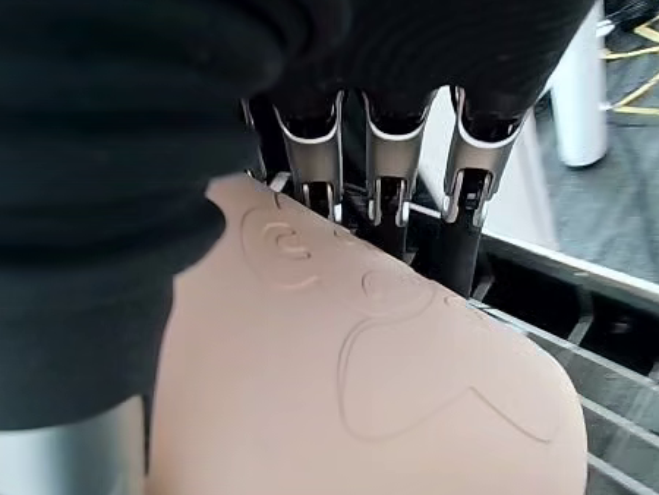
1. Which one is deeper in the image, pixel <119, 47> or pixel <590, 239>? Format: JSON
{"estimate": "pixel <590, 239>"}
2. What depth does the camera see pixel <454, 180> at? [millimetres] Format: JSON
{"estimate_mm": 126}
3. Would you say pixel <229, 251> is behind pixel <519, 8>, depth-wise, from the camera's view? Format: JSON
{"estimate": true}
